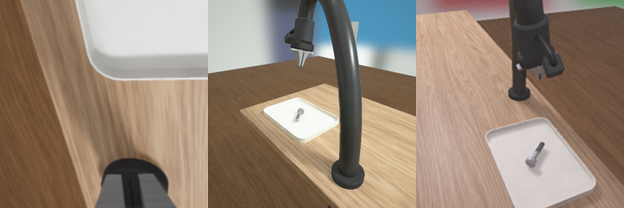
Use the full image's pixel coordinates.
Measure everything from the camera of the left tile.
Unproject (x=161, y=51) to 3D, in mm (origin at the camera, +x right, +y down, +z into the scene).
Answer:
(57, -51, 353)

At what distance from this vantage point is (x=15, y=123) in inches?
70.82

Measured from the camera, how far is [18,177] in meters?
2.09

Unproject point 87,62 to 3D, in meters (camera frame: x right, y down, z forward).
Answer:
(-0.018, -0.045, 0.384)

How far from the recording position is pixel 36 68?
154.9cm

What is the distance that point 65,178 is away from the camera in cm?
199.7

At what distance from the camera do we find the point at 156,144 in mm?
438

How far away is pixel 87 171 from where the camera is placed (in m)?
0.50

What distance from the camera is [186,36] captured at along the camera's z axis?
0.34 meters

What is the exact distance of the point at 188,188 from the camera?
1.561 feet

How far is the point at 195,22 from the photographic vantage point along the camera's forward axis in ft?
1.07
